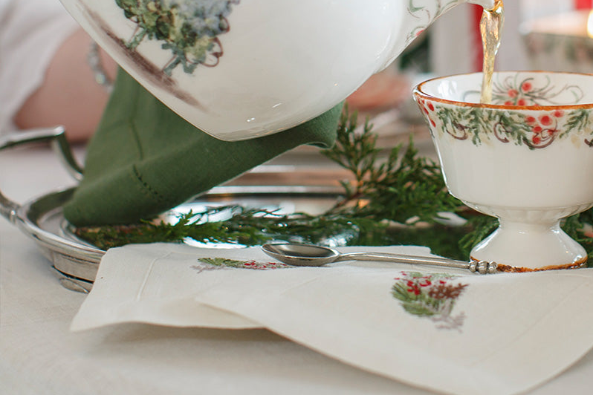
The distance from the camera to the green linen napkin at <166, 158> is 63.7 centimetres.
